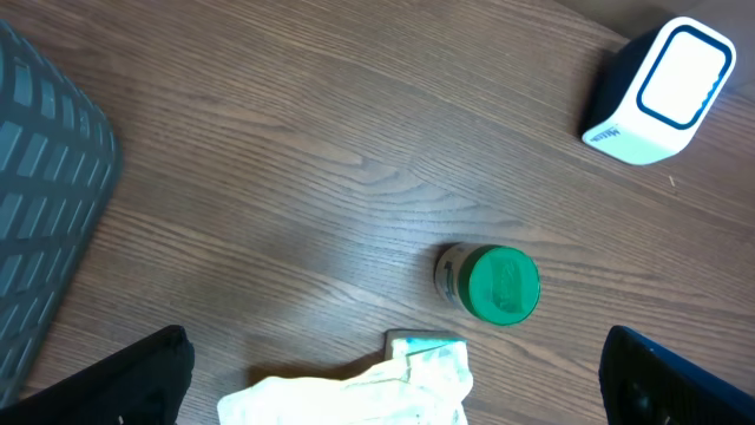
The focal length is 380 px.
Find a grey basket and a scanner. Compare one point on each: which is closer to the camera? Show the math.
Grey basket: at (47, 177), depth ~ 22.1 cm
Scanner: at (660, 87), depth ~ 36.7 cm
Depths: 22.1 < 36.7
Answer: grey basket
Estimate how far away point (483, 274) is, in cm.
31.1
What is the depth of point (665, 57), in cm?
36.1
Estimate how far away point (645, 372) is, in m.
0.069
